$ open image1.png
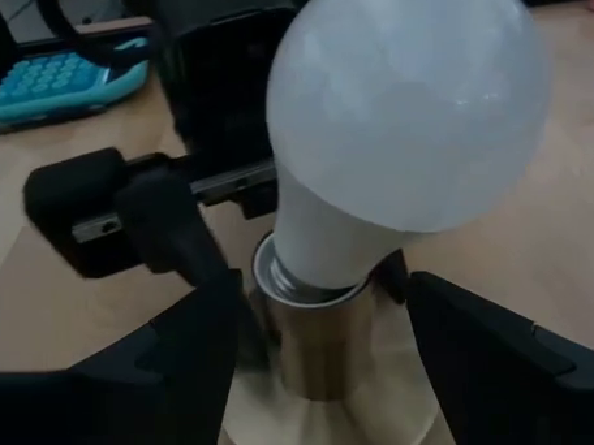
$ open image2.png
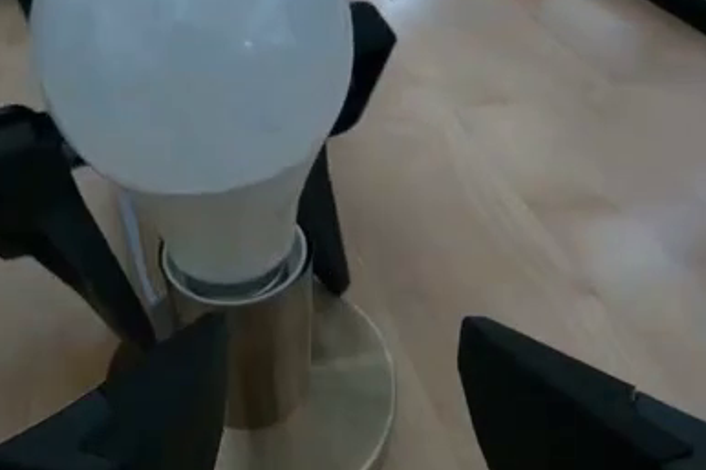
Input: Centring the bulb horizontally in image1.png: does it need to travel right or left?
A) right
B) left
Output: B) left
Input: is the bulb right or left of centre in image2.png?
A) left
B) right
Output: A) left
